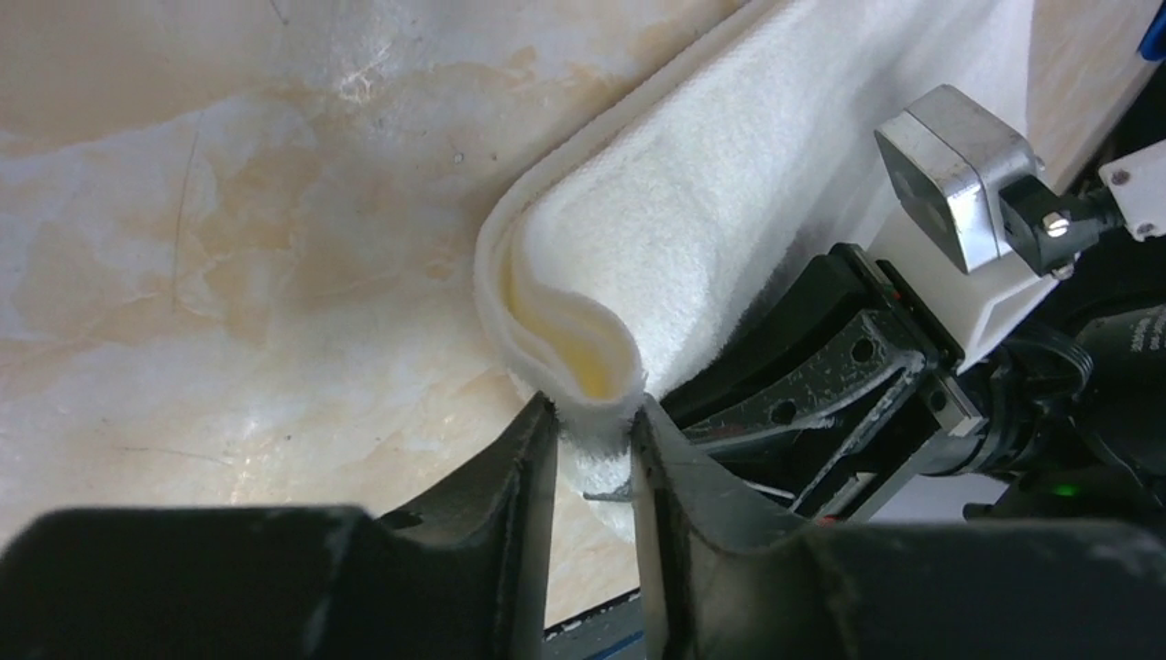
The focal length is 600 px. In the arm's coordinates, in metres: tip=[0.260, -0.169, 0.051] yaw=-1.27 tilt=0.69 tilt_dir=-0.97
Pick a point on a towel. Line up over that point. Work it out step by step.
Towel: at (674, 213)
Going straight down, the gripper lands at: (592, 406)
Error right in the image ≈ 0.050 m
Error up in the image ≈ 0.026 m
Image right, in the arm's axes = (cos(yaw), sin(yaw)) = (cos(-1.27), sin(-1.27)) = (0.296, -0.955)
Image up, in the arm's axes = (-sin(yaw), cos(yaw)) = (0.955, 0.296)
Move = error right × image right + error up × image up = 0.050 × (0.296, -0.955) + 0.026 × (0.955, 0.296) = (0.040, -0.040) m
New position = tip + move = (0.260, -0.169) + (0.040, -0.040) = (0.300, -0.209) m
Length of the move = √(0.040² + (-0.040)²) = 0.057 m
Lined up before moving (within 0.02 m)? 0.057 ≥ 0.02, so no
